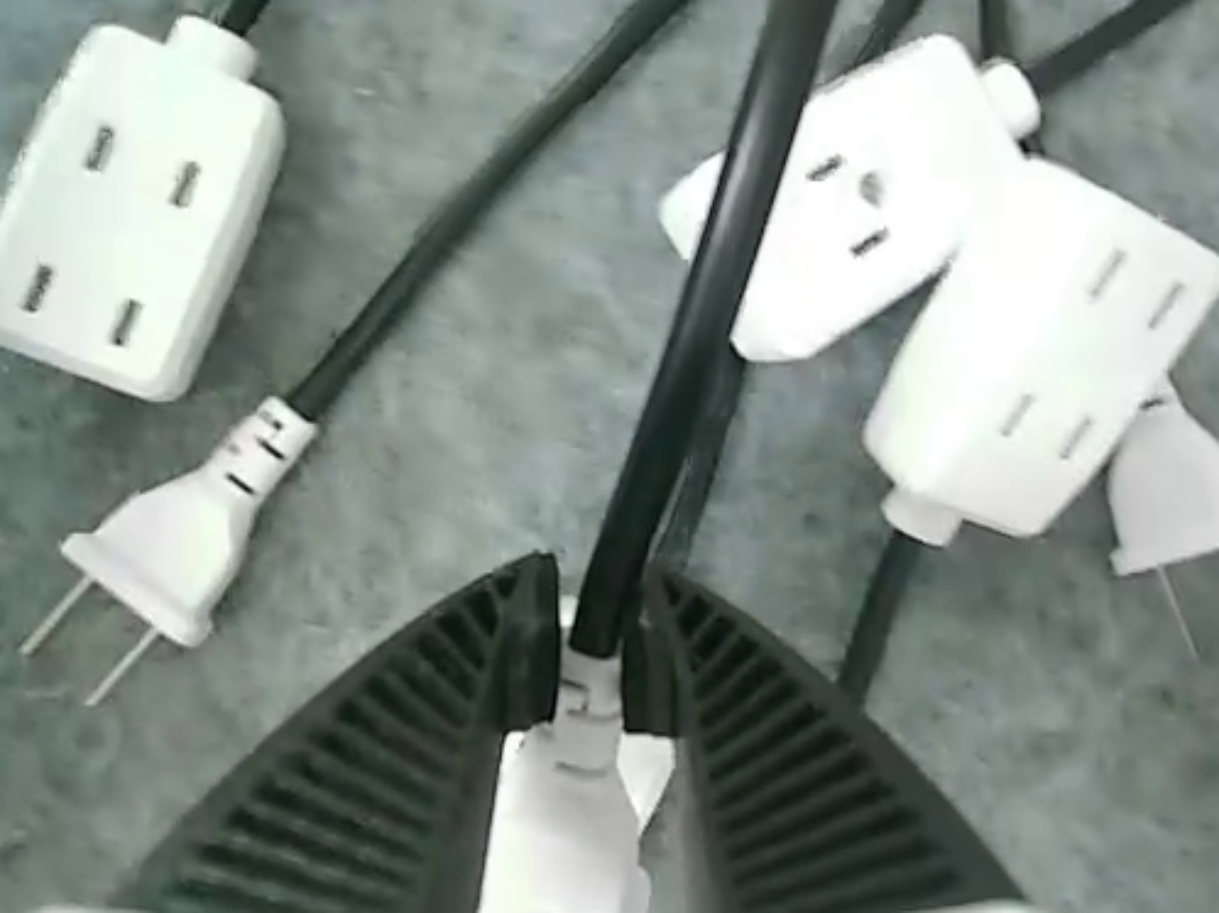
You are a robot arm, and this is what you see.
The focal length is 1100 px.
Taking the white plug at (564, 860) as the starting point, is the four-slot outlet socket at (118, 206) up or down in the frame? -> up
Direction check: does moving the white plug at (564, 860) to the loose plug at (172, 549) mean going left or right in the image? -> left
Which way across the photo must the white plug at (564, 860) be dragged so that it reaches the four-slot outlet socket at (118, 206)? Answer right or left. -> left
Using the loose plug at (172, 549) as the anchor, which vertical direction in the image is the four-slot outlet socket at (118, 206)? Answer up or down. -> up
